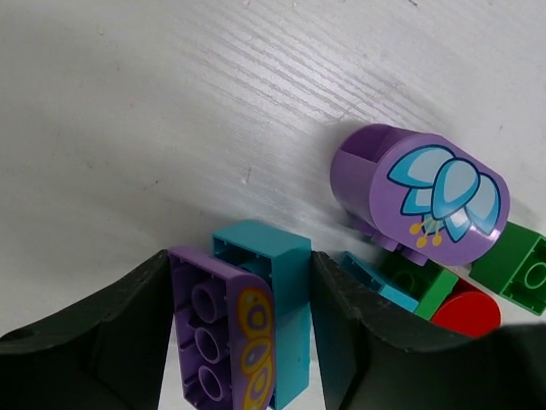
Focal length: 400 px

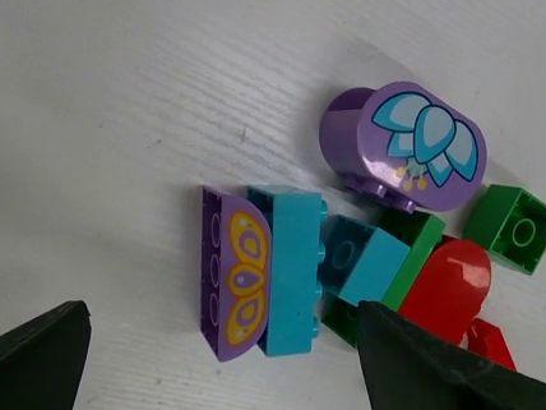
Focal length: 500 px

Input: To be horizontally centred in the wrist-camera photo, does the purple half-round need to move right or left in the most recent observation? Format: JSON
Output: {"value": "left"}
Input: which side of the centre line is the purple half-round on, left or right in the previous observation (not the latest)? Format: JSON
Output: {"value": "right"}
